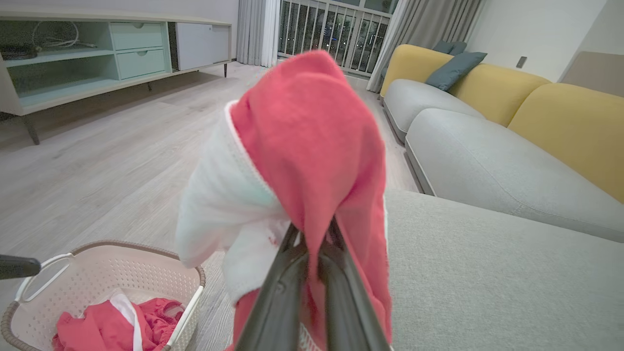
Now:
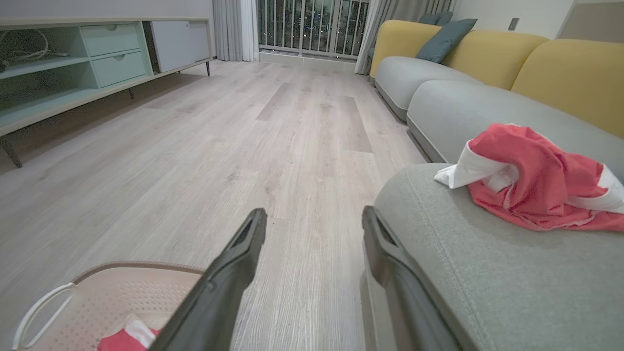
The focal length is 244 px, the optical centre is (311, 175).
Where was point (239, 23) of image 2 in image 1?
[261, 30]
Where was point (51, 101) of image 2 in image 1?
[75, 87]
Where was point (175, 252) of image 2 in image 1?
[164, 240]
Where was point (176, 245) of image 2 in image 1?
[167, 234]
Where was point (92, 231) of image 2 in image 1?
[94, 211]
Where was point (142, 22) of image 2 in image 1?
[168, 23]
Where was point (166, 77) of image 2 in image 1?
[184, 75]
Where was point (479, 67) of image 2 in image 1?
[482, 100]
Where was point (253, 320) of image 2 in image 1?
[223, 309]
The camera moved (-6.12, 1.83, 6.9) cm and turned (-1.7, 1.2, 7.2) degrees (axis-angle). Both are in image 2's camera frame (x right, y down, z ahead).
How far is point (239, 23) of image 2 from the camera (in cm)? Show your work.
In image 1: (261, 30)
Lens distortion: small
With the camera's turn undone = (261, 30) rotated by (1.7, -1.2, -7.2) degrees = (236, 27)
Disparity in y = 27 - 23 = 4 px, too small to triangulate
Depth ≈ 332.4 cm
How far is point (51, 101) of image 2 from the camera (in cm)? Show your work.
In image 1: (75, 87)
Lens distortion: too large to triangulate
Depth ≈ 107.1 cm
